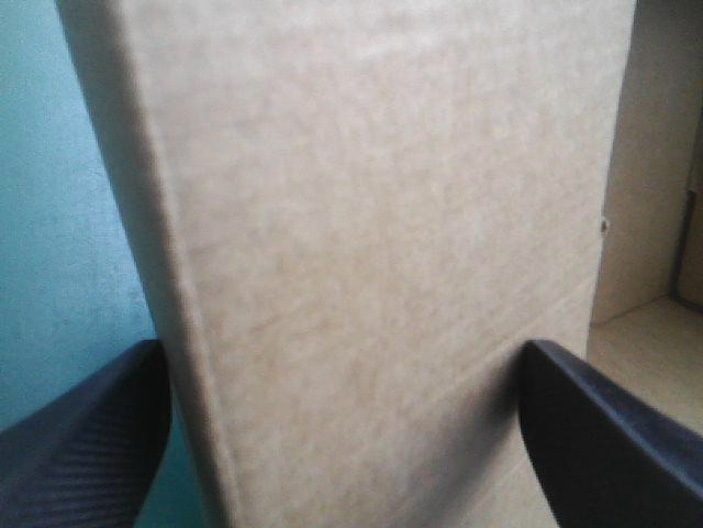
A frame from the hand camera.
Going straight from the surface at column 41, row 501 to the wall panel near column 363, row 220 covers 56mm.
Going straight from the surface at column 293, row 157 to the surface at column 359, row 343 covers 33mm.
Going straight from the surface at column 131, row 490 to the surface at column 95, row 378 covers 22mm.
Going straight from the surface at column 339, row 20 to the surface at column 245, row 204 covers 26mm.
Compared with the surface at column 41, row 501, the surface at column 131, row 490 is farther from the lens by 29mm.
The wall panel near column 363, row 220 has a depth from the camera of 79mm.
